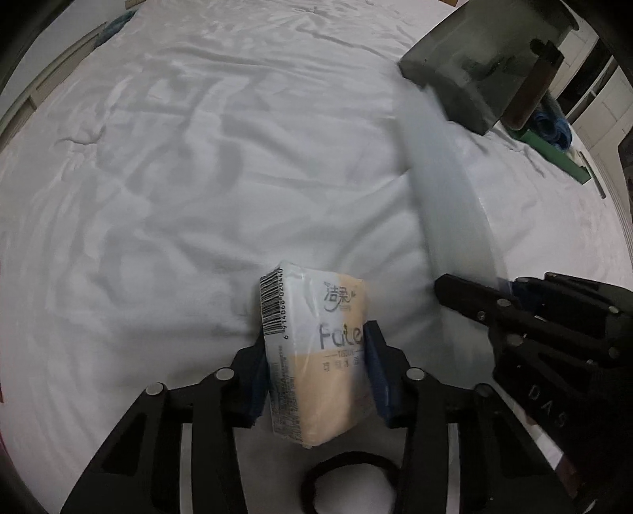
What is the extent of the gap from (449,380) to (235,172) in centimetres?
17.0

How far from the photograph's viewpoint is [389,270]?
0.124 m

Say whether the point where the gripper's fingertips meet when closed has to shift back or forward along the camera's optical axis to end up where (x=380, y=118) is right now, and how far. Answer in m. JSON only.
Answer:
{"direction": "forward", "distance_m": 0.034}

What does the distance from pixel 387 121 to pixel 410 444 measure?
201 mm

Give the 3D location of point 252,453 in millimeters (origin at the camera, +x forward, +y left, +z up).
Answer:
(87, 30, -87)

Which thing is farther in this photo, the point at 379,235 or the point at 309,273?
the point at 379,235

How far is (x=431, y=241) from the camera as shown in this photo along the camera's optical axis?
13.2 cm

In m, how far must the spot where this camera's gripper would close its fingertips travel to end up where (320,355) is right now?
0.040

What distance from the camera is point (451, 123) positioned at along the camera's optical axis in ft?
0.615

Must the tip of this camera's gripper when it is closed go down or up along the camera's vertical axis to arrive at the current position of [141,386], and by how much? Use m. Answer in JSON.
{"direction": "down", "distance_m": 0.025}

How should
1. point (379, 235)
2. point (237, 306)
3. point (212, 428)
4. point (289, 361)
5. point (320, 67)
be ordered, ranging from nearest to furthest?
point (212, 428) → point (289, 361) → point (237, 306) → point (379, 235) → point (320, 67)

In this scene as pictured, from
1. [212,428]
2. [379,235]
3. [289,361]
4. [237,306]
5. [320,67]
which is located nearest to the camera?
[212,428]

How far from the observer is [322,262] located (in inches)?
4.73

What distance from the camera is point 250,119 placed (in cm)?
14.7

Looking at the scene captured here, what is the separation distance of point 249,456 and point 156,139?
0.680 feet

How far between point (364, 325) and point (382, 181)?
3.46 inches

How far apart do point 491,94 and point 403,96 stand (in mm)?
98

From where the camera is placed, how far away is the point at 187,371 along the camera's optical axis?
0.095 metres

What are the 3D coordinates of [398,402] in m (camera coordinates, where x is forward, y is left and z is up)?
(0.067, -0.026, -0.043)

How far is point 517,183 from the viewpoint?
0.176m

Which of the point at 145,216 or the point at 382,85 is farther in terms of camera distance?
the point at 382,85

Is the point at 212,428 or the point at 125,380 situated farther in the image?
the point at 125,380

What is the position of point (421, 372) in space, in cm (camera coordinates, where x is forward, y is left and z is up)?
(7.6, -3.7, -3.8)

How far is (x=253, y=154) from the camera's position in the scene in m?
0.136

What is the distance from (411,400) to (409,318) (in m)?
0.055

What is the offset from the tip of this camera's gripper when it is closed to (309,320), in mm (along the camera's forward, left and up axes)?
(-38, 3, 14)

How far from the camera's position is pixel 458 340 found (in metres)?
0.115
